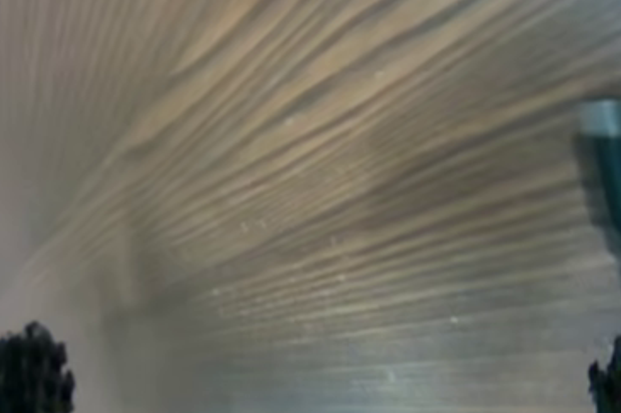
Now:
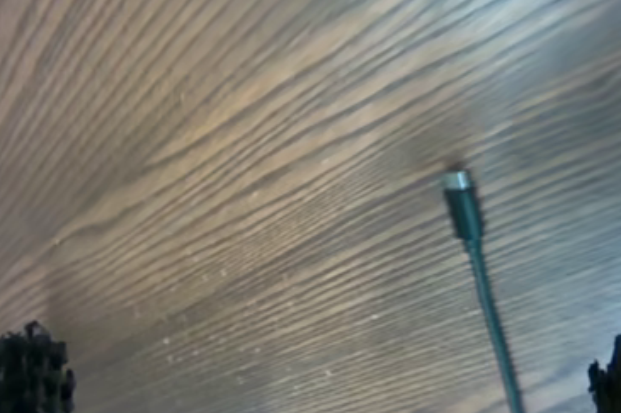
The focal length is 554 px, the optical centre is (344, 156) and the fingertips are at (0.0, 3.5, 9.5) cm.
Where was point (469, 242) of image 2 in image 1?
out of view
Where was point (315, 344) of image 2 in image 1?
[376, 336]
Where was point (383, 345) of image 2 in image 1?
[468, 362]
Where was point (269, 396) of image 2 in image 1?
[325, 384]
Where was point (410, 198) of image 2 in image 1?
[516, 144]
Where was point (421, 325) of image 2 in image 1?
[526, 348]
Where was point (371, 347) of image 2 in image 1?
[450, 360]
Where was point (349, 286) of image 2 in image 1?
[420, 269]
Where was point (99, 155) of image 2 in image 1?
[125, 61]
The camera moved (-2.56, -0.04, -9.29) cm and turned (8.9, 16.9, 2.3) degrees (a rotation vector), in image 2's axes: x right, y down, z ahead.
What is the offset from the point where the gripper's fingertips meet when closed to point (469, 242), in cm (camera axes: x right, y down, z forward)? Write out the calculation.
Same point in image 1: out of view, so can't triangulate
Depth by eye ≈ 21.6 cm
Right of the camera = (x − centre x) × depth / focal length = (469 − 344) × 21.6 / 554 = 4.9 cm
Down from the camera = (y − centre y) × depth / focal length = (242 − 156) × 21.6 / 554 = 3.4 cm
Offset = (right, down, depth) − fingertips = (4.9, 3.4, 21.6) − (0.0, 3.5, 9.5) = (4.9, -0.1, 12.1) cm
Is that point where the fingertips would close? no
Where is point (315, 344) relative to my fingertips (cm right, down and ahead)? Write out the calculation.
Same point in image 1: (376, 336)
Lens distortion: small
Corrected for the turn = (376, 336) rotated by (-8.9, -16.9, -2.3) degrees = (216, 446)
Parallax in y = 446 − 344 = 102 px
Pixels from centre = 446 − 156 = 290 px
Depth = (focal length × move down − pixels from centre × move ahead) / parallax = (554 × (-0.04) − 290 × (-9.29)) / 102 = (-22.16 − (-2694.1)) / 102 = 2671.94 / 102 = 26.2 cm
Right of the camera = (x − centre x) × depth / focal length = (315 − 344) × 26.2 / 554 = -1.4 cm
Down from the camera = (y − centre y) × depth / focal length = (344 − 156) × 26.2 / 554 = 8.9 cm
Offset = (right, down, depth) − fingertips = (-1.4, 8.9, 26.2) − (0.0, 3.5, 9.5) = (-1.4, 5.4, 16.7) cm
Is that point where the fingertips would close? no
